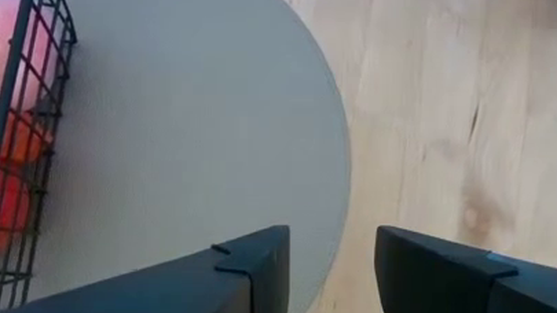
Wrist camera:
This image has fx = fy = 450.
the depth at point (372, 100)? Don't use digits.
Fourteen inches
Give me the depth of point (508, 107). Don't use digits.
Fourteen inches
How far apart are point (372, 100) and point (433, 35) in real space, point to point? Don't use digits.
Three inches
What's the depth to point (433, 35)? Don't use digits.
Fourteen inches
